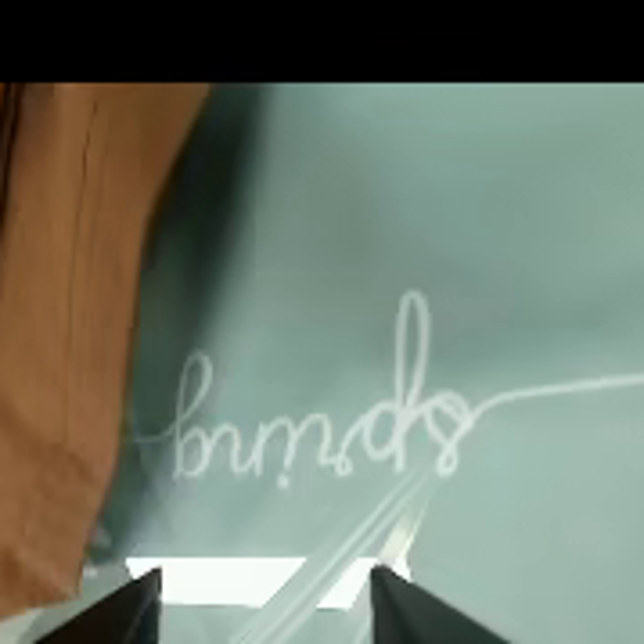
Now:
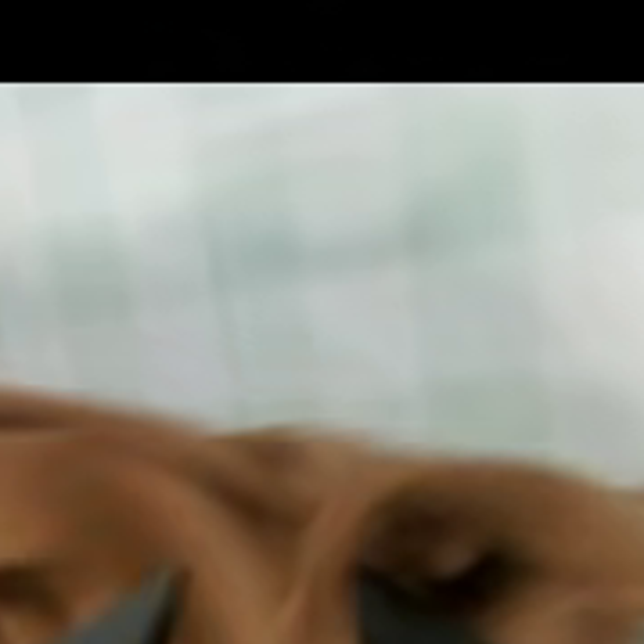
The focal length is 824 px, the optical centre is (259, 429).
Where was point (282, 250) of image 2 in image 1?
out of view
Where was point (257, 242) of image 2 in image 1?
out of view
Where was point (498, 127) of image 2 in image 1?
out of view
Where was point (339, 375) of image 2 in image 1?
out of view
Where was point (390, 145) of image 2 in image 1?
out of view
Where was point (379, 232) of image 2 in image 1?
out of view
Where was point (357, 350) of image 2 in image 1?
out of view
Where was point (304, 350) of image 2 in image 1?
out of view
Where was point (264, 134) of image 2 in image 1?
out of view
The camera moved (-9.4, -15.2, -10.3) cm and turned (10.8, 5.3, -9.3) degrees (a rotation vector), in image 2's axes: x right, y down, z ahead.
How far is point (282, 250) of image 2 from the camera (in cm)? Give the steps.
Same point in image 1: out of view, so can't triangulate
Depth by eye: about 29.4 cm
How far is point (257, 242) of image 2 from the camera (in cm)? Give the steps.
Same point in image 1: out of view, so can't triangulate
Depth by eye: about 29.8 cm
